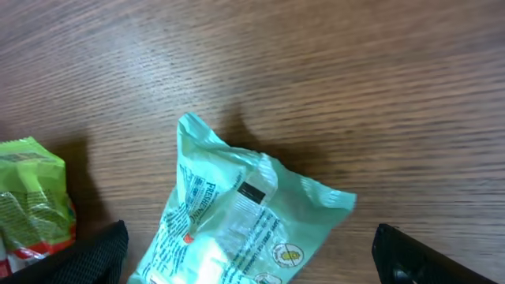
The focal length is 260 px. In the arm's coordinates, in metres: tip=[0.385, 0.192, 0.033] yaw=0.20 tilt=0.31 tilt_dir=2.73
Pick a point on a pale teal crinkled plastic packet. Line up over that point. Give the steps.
Pale teal crinkled plastic packet: pixel (236, 221)
Going straight down, the gripper lands at: (251, 231)
Error right in the image ≈ -0.006 m
Error up in the image ≈ 0.003 m
Image right, in the arm's axes = (cos(yaw), sin(yaw)) = (cos(0.20), sin(0.20)) = (0.980, 0.199)
Image up, in the arm's axes = (-sin(yaw), cos(yaw)) = (-0.199, 0.980)
Move = error right · image right + error up · image up = -0.006 · (0.980, 0.199) + 0.003 · (-0.199, 0.980) = (-0.006, 0.002) m
New position = tip + move = (0.385, 0.192) + (-0.006, 0.002) = (0.379, 0.194) m
Length of the move = √((-0.006)² + 0.002²) = 0.006 m
Already lined up (within 0.02 m)? 0.006 < 0.02, so yes
